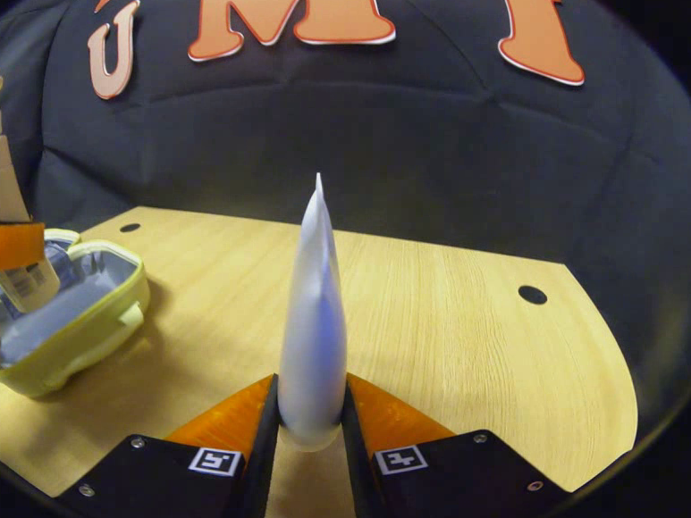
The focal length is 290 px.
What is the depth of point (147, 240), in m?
0.549
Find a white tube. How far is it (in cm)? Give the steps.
Location: (311, 376)
Edges: (289, 310), (343, 315)
Span in pixels = sqrt((343 - 289)^2 + (315 - 310)^2) = 54 px
Actual span: about 2.1 cm
Distance from the camera = focal length * actual span / span in pixels = 290 * 2.1 / 54 = 11.3 cm
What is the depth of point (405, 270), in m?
0.436
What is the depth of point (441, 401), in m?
0.221
